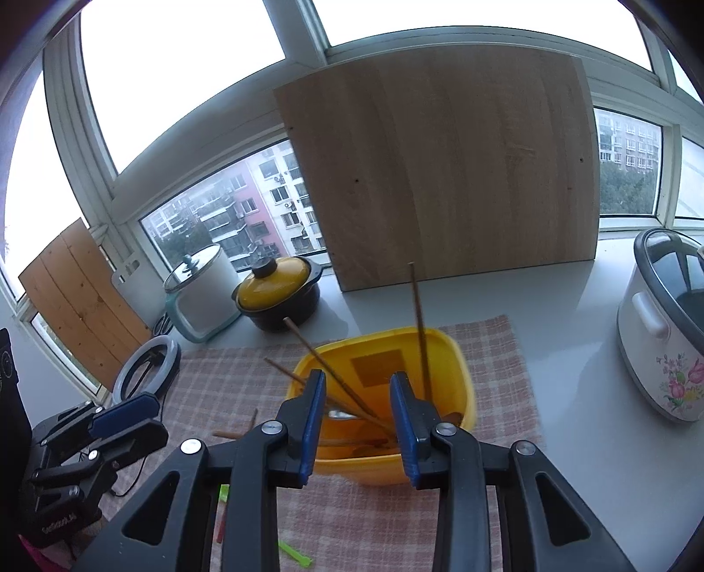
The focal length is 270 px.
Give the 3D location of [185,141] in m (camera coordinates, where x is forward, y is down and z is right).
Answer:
(0.417, -0.354, -0.360)

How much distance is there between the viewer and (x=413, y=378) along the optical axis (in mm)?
269

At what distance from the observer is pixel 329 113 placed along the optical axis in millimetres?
350

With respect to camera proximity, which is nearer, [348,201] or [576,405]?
[576,405]

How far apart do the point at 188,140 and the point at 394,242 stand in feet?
1.608

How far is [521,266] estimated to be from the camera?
1.461ft

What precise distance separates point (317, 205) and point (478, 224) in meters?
0.284

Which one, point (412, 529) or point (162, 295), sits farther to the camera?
point (162, 295)

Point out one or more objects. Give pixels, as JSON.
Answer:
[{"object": "dark chopstick", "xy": [419, 325]}]

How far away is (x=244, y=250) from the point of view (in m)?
0.682

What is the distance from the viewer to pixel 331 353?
247 mm

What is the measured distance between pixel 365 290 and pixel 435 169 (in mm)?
265

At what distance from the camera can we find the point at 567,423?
0.225 meters

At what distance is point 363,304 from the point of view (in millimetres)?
499

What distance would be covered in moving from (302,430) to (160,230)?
863 mm

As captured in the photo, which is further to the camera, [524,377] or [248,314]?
[248,314]

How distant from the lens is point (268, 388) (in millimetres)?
410

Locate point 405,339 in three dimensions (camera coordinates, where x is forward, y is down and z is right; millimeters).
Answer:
(238, 30, 46)
